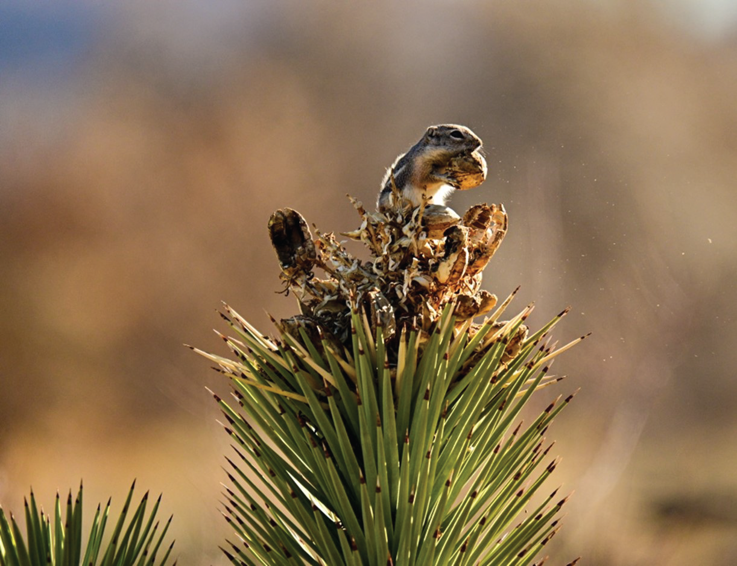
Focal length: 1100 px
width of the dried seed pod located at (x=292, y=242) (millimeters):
29
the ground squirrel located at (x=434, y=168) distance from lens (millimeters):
847
